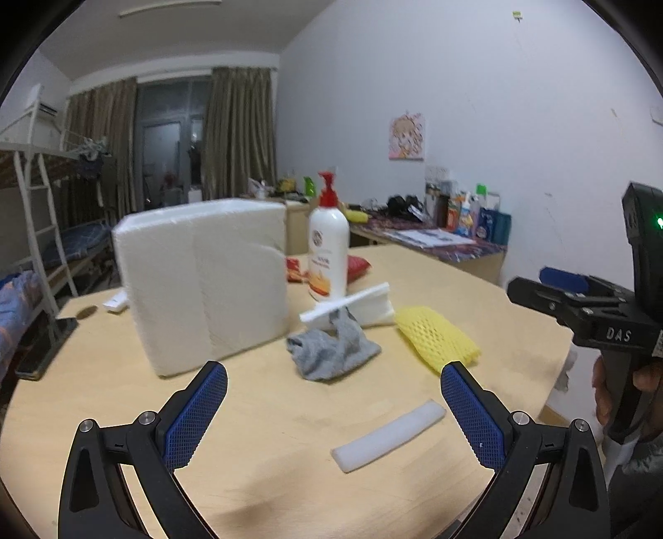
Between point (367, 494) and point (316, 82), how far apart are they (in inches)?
115.76

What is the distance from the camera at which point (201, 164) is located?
9.612ft

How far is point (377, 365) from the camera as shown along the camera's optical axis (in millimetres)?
269

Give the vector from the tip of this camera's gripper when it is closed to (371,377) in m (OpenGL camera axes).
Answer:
(0.039, -0.057, -0.121)

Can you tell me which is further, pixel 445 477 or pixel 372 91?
pixel 372 91

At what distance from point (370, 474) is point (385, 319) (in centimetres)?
21.4

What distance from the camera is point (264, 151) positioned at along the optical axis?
10.327 ft

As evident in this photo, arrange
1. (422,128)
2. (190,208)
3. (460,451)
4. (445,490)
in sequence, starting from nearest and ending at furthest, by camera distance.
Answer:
(445,490), (460,451), (190,208), (422,128)

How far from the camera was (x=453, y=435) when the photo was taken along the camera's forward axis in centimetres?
17.7

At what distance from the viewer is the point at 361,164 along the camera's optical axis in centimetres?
174.2

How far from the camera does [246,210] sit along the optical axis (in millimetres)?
224

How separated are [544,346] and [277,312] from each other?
0.393 meters

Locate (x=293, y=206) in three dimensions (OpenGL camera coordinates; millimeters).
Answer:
(-270, 557, -1651)

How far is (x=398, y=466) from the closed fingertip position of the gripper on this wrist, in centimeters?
11.4

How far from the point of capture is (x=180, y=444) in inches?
2.34

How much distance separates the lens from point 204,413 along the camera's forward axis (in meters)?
0.079

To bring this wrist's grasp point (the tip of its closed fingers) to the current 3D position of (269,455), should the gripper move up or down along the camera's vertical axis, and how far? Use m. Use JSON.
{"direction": "down", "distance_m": 0.093}

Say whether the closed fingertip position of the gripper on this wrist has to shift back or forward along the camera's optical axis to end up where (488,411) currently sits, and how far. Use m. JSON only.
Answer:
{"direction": "back", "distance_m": 0.064}

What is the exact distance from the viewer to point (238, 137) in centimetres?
290.6

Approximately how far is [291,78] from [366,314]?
3506 millimetres

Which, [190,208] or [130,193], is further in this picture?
[130,193]

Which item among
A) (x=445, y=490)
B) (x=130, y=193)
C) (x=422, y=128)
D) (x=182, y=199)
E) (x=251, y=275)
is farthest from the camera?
(x=182, y=199)

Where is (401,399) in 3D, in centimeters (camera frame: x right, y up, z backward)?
(6.5, -10.5, -22.2)

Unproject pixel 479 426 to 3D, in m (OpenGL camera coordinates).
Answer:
(0.050, -0.047, -0.068)

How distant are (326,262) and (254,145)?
3519 mm

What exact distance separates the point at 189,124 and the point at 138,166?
0.927 meters

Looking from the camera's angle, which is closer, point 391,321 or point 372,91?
point 391,321
